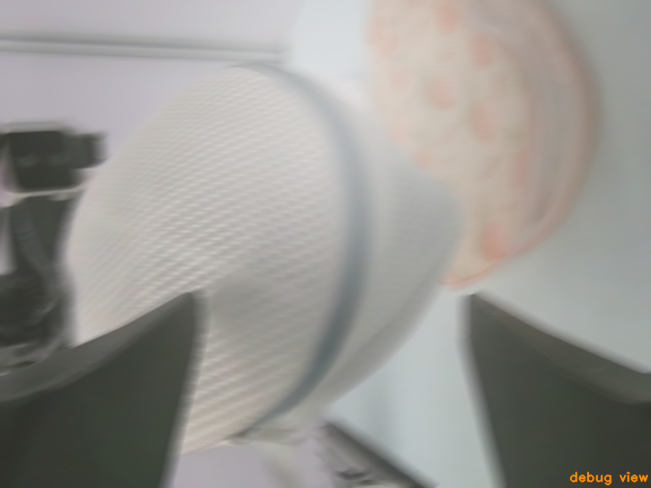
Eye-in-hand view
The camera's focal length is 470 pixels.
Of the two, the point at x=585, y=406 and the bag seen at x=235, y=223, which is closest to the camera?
point at x=585, y=406

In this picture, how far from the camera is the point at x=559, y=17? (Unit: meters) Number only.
0.274

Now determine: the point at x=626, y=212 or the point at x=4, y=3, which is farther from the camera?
point at x=4, y=3

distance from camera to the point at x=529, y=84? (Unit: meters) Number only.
0.267

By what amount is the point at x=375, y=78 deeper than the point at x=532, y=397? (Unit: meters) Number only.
0.355

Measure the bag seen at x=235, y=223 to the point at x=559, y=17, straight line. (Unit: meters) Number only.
0.242

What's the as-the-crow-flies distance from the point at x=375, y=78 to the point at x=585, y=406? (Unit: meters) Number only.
0.418

